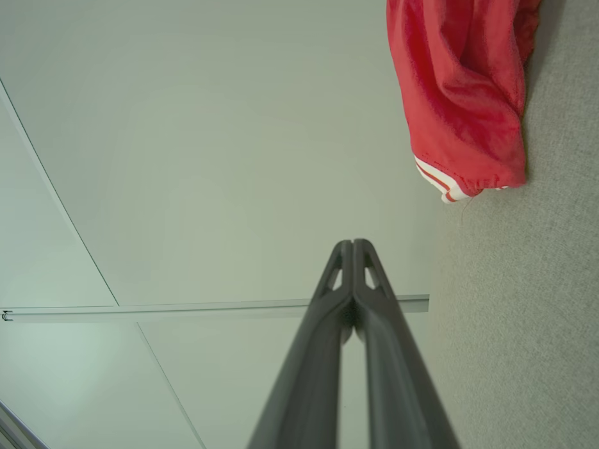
**What is the distance between the camera and the point at x=125, y=354?
1. 0.744 m
2. 1.207 m
3. 0.459 m
4. 0.283 m**
1. 0.744 m

**What is the true 3D distance from the garment seen at x=465, y=96 to the point at x=526, y=257?
1. 0.113 m
2. 0.074 m**
1. 0.113 m

**What's the z-distance of the garment seen at x=465, y=96 from the camera?
1. 0.188 m
2. 0.610 m
3. 0.339 m**
1. 0.188 m

**What's the camera's distance to the point at x=45, y=15?
1. 0.262 m
2. 0.436 m**
2. 0.436 m

**Which has more distance from the camera: the point at x=262, y=359 or the point at x=526, y=257?
1. the point at x=262, y=359
2. the point at x=526, y=257**
1. the point at x=262, y=359

**From the viewpoint of this shot, is the point at x=538, y=312 under 0.4 m away?
1. No
2. Yes**
2. Yes

